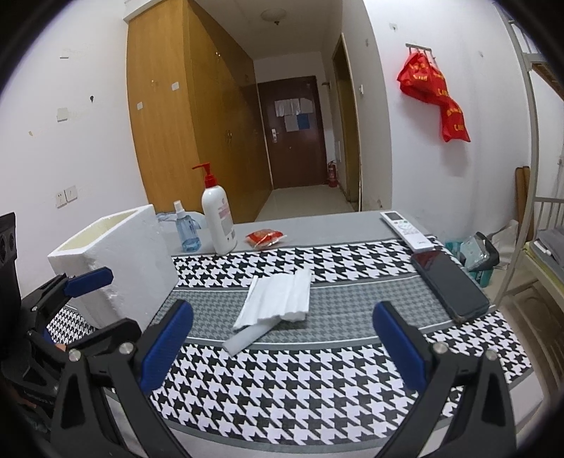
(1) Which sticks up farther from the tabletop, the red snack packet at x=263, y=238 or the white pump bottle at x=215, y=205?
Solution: white pump bottle
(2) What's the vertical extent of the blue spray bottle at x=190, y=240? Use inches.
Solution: 4.4
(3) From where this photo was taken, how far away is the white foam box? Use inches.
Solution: 10.6
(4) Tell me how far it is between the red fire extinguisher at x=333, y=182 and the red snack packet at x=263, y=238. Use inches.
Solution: 134.8
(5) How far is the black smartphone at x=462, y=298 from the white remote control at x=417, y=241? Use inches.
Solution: 6.5
